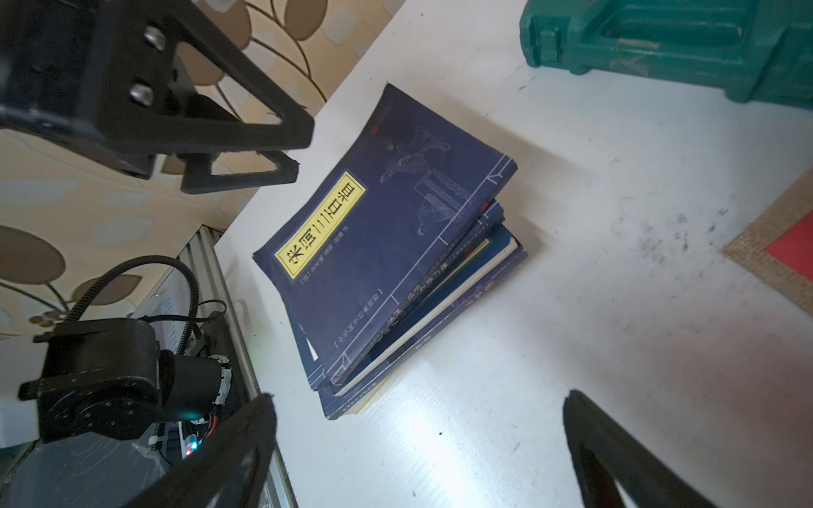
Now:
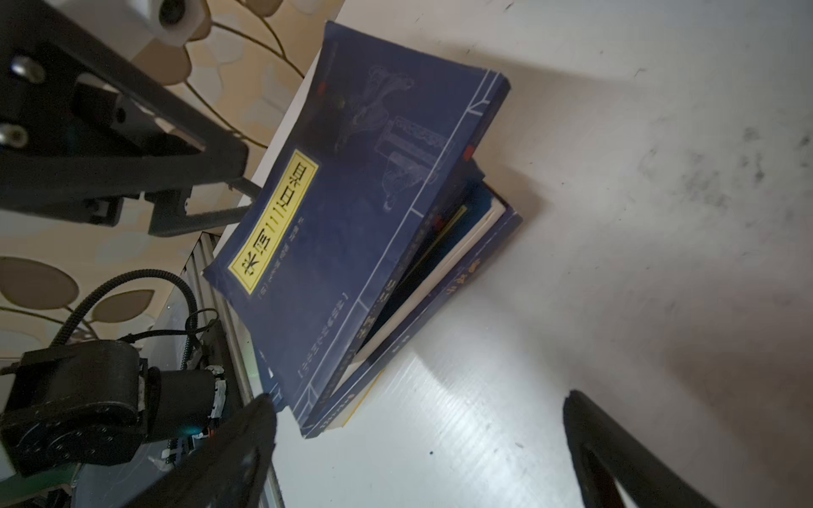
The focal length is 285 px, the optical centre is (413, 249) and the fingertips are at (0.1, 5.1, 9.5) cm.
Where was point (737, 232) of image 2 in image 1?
[670, 282]
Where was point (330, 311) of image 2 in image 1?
[366, 300]
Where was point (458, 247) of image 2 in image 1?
[480, 270]
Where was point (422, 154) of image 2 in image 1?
[451, 200]
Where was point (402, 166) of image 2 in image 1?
[435, 205]
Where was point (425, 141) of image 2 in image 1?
[454, 191]
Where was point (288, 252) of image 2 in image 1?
[332, 251]
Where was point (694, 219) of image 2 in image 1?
[645, 270]
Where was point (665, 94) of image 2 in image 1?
[630, 181]
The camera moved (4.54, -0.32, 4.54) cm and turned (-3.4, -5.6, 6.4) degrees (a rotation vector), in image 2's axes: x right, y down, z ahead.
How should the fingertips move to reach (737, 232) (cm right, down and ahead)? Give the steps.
Same point in image 1: (670, 282)
Lens distortion: small, but non-square pixels can throw off triangulation
Depth ≈ 12.3 cm
Right of the camera = (x − centre x) × depth / focal length = (737 − 413) × 12.3 / 285 = 14.0 cm
Down from the camera = (y − centre y) × depth / focal length = (232 − 249) × 12.3 / 285 = -0.7 cm
Offset = (right, down, depth) − fingertips = (14.0, -0.7, 12.3) − (0.1, 5.1, 9.5) = (13.9, -5.8, 2.8) cm
Is that point where the fingertips would close? no
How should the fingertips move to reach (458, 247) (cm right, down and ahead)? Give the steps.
Same point in image 1: (480, 270)
Lens distortion: small
Without the rotation = (480, 270) rotated by (3.4, 5.6, -6.4) degrees = (511, 244)
Parallax in x = 511 − 458 = 53 px
Pixels from centre = 511 − 413 = 98 px
Depth = (focal length × move right − pixels from centre × move ahead) / parallax = (285 × 4.54 − 98 × 4.54) / 53 = (1293.9 − 444.92) / 53 = 848.98 / 53 = 16.0 cm
Right of the camera = (x − centre x) × depth / focal length = (458 − 413) × 16.0 / 285 = 2.5 cm
Down from the camera = (y − centre y) × depth / focal length = (247 − 249) × 16.0 / 285 = -0.1 cm
Offset = (right, down, depth) − fingertips = (2.5, -0.1, 16.0) − (0.1, 5.1, 9.5) = (2.4, -5.2, 6.5) cm
Is that point where the fingertips would close? no
